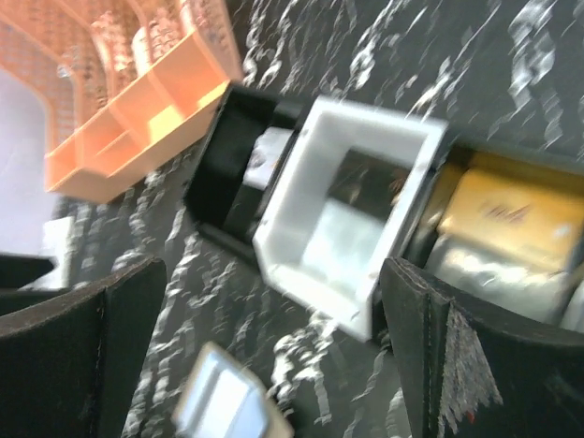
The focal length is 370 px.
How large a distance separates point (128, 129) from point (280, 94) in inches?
10.47

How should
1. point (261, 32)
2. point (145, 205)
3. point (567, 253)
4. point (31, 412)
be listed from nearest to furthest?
point (31, 412) → point (567, 253) → point (261, 32) → point (145, 205)

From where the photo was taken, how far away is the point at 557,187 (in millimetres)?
265

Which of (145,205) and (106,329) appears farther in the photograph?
(145,205)

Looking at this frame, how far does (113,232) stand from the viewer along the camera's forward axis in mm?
591

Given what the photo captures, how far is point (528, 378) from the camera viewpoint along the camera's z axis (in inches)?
2.38

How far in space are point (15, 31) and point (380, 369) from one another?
2.428ft

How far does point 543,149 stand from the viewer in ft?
0.987

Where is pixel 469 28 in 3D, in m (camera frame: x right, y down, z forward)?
(0.172, -0.185, 0.355)

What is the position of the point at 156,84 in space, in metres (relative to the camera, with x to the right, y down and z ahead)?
(-0.177, -0.175, 0.480)

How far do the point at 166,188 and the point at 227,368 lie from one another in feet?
0.910

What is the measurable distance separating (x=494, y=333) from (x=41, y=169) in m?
0.812

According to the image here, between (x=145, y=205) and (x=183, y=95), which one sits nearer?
(x=183, y=95)

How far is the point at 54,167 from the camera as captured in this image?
56.2 centimetres

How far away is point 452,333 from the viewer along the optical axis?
87 millimetres

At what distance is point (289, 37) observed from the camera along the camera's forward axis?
478 millimetres

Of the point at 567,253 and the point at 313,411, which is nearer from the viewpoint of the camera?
the point at 567,253

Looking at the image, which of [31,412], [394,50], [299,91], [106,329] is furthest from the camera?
[299,91]

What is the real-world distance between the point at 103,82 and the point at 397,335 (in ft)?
2.263

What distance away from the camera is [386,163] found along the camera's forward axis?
359 millimetres

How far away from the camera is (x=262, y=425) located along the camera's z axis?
33.8 centimetres

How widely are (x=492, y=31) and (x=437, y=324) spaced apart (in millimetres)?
354

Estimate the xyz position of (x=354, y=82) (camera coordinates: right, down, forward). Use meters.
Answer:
(0.069, -0.152, 0.412)
